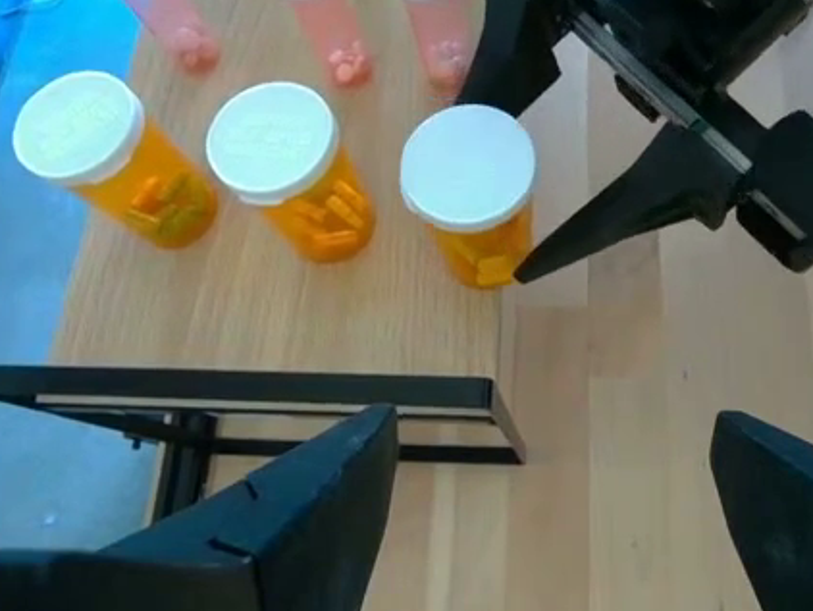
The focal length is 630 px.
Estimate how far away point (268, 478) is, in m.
0.076
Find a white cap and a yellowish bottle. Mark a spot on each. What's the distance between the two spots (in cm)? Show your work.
White cap: pixel (467, 159), depth: about 21.4 cm
Yellowish bottle: pixel (91, 147), depth: about 23.0 cm
Difference in the image plane: about 14.1 cm
Depth difference = 23.0 - 21.4 = 1.6 cm
Total distance = sqrt(difference in the image plane^2 + depth difference^2) = sqrt(14.1^2 + 1.6^2) = 14.2 cm
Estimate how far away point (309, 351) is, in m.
0.263
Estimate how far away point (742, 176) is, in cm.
20.1
